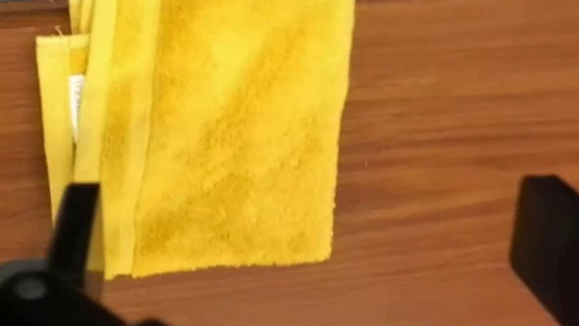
The distance separating the spot at x=269, y=29 and the white label @ x=74, y=107 is roughly 11.5 centimetres.
The distance from the camera to the spot at x=422, y=118 minus the distance to the spot at x=198, y=34 comes out to 8.4 centimetres.
The white label @ x=74, y=107 has a depth from the camera of 39.9 centimetres.
The range from the camera to the spot at x=374, y=189 is 49.6 centimetres.
The difference in camera distance, the spot at x=438, y=196 minus the spot at x=269, y=29, is 9.5 centimetres.
